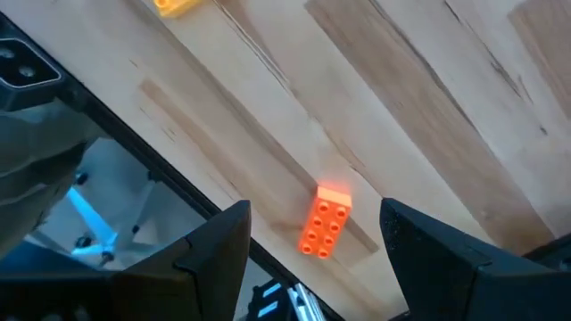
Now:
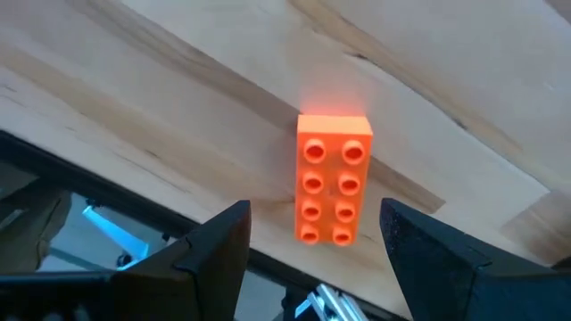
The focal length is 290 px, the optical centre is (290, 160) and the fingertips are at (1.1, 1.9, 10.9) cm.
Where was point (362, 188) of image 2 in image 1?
[339, 231]
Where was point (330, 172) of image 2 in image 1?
[327, 219]
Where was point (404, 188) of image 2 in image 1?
[360, 236]
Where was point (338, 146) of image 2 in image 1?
[334, 208]
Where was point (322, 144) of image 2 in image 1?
[327, 205]
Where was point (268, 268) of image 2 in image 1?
[270, 263]
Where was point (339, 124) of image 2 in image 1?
[337, 197]
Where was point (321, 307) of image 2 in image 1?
[295, 297]
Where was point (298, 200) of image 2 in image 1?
[307, 228]
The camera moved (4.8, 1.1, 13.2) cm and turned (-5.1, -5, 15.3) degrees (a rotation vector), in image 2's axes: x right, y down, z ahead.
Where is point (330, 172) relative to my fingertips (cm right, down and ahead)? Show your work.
Same point in image 1: (327, 219)
Lens distortion: small
Without the rotation = (327, 219) rotated by (5.1, 5, -15.3) degrees = (363, 178)
Shift in x = 363 - 330 = 33 px
Pixels from centre = 363 - 290 = 73 px
Depth = (focal length * move right - pixels from centre * move ahead) / shift = (290 * 4.8 - 73 * 13.2) / 33 = (1392 - 963.6) / 33 = 428.4 / 33 = 13.0 cm
Right of the camera = (x - centre x) * depth / focal length = (330 - 290) * 13.0 / 290 = 1.8 cm
Down from the camera = (y - centre y) * depth / focal length = (172 - 160) * 13.0 / 290 = 0.5 cm
Offset = (right, down, depth) - fingertips = (1.8, 0.5, 13.0) - (1.1, 1.9, 10.9) = (0.7, -1.4, 2.1) cm
Would closing now pinch that exact spot? no
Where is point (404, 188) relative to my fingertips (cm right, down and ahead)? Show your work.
Same point in image 1: (360, 236)
Lens distortion: small
Without the rotation = (360, 236) rotated by (5.1, 5, -15.3) degrees = (400, 186)
Shift in x = 400 - 404 = -4 px, too small to triangulate
Depth by eye ≈ 16.0 cm
Right of the camera = (x - centre x) * depth / focal length = (404 - 290) * 16.0 / 290 = 6.3 cm
Down from the camera = (y - centre y) * depth / focal length = (188 - 160) * 16.0 / 290 = 1.5 cm
Offset = (right, down, depth) - fingertips = (6.3, 1.5, 16.0) - (1.1, 1.9, 10.9) = (5.2, -0.4, 5.1) cm
Would closing now pinch that exact spot? no
